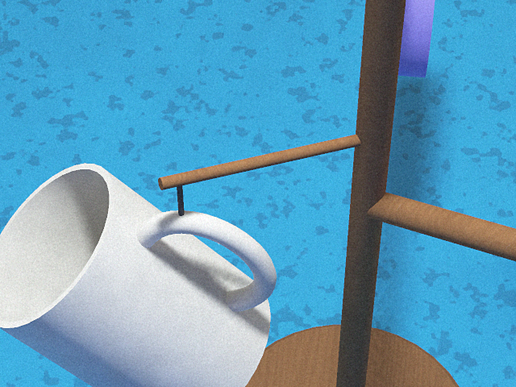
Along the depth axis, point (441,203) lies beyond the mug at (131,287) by 32.2 centimetres.
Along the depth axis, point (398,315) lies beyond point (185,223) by 27.9 centimetres.
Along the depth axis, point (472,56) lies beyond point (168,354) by 38.0 centimetres.
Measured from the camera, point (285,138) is 100.6 centimetres away.
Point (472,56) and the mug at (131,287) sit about 46.5 centimetres from each other.
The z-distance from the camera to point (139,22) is 107.0 centimetres.
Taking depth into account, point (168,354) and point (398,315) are 28.0 centimetres apart.
